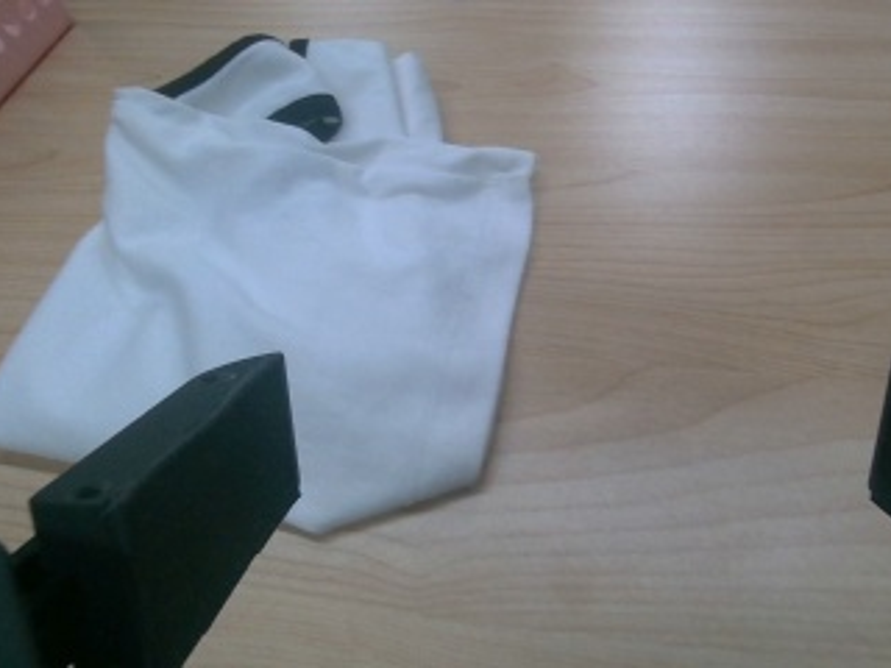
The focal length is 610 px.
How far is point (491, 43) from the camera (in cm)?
31.6
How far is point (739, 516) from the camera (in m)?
0.176
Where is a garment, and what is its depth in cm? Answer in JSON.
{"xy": [304, 293], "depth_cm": 21.0}
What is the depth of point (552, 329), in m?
0.215
